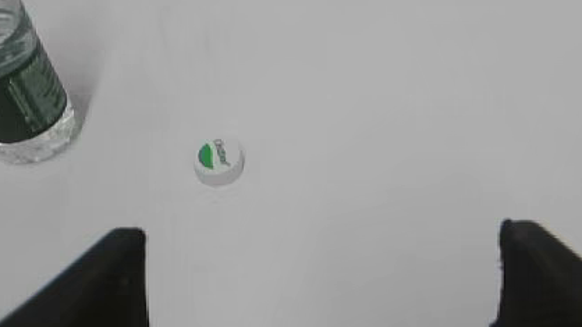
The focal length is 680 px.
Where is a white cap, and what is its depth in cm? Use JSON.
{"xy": [220, 155], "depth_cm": 42.3}
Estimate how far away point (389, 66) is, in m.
0.492
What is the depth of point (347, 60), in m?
0.496
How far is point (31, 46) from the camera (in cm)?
39.4
